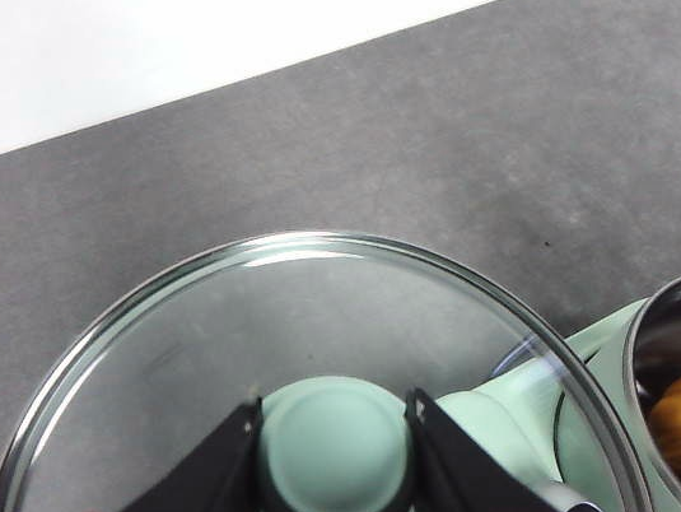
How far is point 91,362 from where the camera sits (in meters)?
0.149

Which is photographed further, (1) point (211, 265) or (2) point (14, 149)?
(2) point (14, 149)

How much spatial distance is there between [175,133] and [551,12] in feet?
1.449

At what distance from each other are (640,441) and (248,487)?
0.223m

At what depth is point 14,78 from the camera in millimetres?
438

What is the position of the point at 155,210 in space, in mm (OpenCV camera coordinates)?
(-152, -37, 475)

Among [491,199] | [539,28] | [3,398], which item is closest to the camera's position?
[3,398]

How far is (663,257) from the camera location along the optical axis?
0.486 m

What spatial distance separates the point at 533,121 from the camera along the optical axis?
56.4 centimetres

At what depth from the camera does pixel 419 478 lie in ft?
0.339

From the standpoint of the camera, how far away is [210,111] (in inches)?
21.33

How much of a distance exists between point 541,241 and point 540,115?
152 millimetres

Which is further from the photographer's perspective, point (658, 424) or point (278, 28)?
point (278, 28)

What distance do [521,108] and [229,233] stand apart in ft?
1.024

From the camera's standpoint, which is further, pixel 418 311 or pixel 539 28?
pixel 539 28

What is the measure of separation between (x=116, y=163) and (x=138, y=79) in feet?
0.243

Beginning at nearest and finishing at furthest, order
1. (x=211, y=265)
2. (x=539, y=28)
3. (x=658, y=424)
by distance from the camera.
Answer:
(x=211, y=265)
(x=658, y=424)
(x=539, y=28)

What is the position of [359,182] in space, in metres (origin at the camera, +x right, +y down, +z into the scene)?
(0.017, -0.064, 0.509)

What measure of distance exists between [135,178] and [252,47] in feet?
0.538

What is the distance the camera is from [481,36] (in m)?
0.631

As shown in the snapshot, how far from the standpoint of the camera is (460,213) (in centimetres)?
49.7

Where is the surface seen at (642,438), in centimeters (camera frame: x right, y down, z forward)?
(13.5, 8.2, 25.9)

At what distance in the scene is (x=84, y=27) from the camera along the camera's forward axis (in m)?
0.434
